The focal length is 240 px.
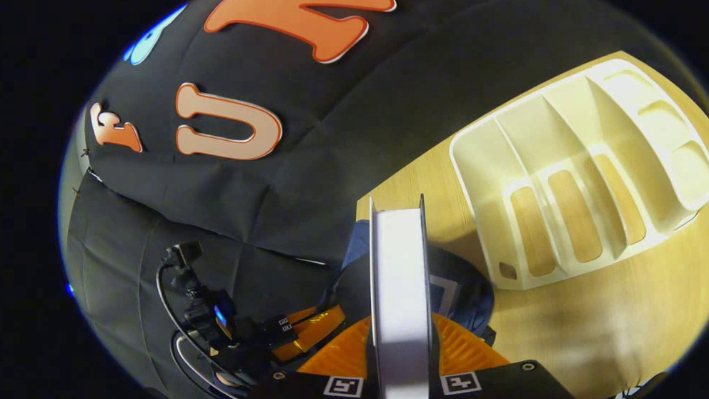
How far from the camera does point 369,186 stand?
746mm

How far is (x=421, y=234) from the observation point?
0.395 ft

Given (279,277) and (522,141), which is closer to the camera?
(522,141)

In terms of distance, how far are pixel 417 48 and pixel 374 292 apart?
43.5 centimetres

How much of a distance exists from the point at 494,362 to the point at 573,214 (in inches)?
13.39

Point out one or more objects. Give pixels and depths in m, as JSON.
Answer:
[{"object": "book", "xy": [399, 290], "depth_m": 0.108}]

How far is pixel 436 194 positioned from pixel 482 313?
13.36 inches

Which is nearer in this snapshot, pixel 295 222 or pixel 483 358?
pixel 483 358

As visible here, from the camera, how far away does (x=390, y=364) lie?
0.09m

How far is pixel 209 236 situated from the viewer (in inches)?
25.78

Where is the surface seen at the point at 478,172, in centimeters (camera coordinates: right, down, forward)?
(19.3, -5.2, 32.1)

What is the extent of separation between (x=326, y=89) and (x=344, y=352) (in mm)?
465

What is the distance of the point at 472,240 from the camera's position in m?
0.41

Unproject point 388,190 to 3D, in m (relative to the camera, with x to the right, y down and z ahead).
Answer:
(0.106, -0.032, 0.714)

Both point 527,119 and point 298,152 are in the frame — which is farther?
point 298,152

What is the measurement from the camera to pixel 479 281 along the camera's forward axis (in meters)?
0.32

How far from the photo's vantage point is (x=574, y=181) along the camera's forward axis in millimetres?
244

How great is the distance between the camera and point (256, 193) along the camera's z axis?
69.7 centimetres
